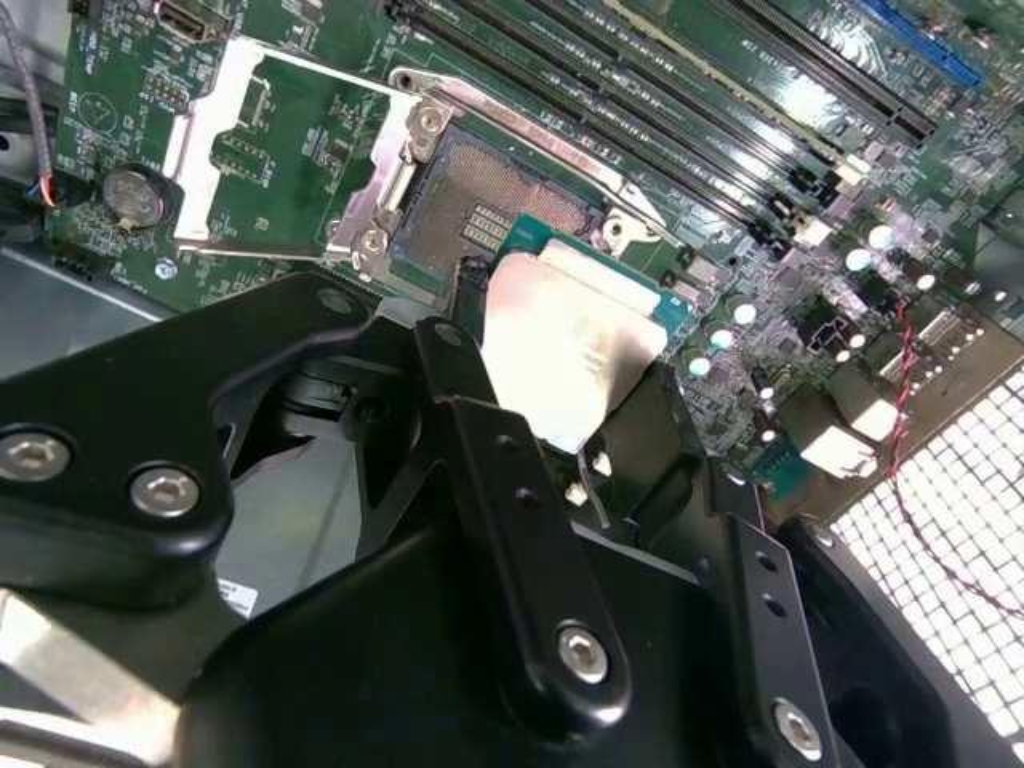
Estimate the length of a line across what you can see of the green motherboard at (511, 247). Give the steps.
Real size ≈ 33.0 cm
Edge pixels: (55, 247), (975, 247)
Size in pixels = 975 - 55 = 920 px
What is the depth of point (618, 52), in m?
0.19
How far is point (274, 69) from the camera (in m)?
0.20
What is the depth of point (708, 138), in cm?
19.9
